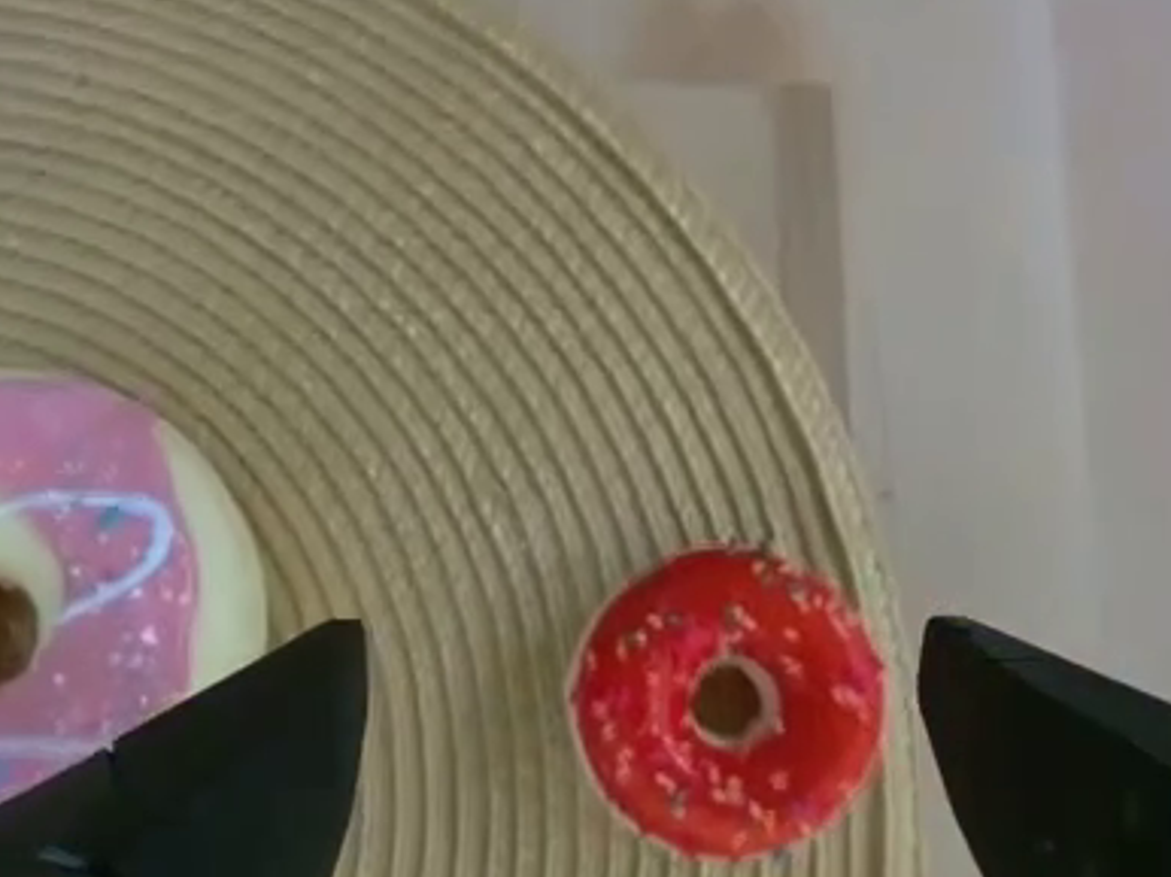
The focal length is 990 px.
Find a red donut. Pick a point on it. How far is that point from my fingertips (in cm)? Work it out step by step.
Where the fingertips would meet: at (672, 671), depth: about 10.9 cm
Red donut: at (723, 696), depth: about 15.7 cm
Forward = object depth - fingertip depth = 15.7 - 10.9 = 4.8 cm
Right of the fingertips: about 1.3 cm
Down from the fingertips: about 1.2 cm
Straight-line distance = sqrt(forward^2 + right^2 + down^2) = sqrt(4.8^2 + 1.3^2 + 1.2^2) = 5.1 cm
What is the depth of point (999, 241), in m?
0.18
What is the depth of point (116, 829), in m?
0.06
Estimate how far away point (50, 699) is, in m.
0.14
